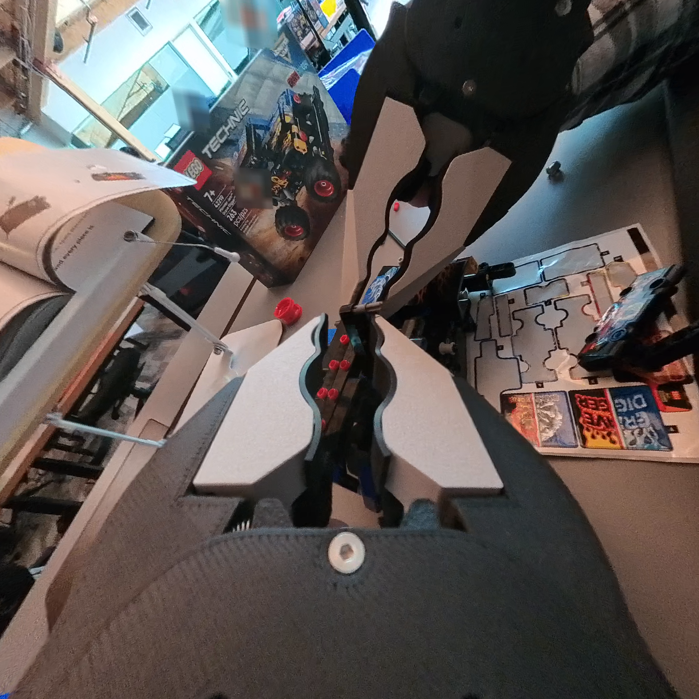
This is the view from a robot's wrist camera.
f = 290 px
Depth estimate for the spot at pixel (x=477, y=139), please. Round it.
It's 14 cm away.

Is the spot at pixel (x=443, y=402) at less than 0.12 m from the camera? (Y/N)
Y

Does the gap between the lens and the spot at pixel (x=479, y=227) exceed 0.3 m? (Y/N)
N

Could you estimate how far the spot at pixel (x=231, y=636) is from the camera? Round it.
I'd say 4 cm.

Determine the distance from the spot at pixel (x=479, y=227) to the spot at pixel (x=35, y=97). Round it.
Best guess: 805 cm.

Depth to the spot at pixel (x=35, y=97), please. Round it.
478 cm.

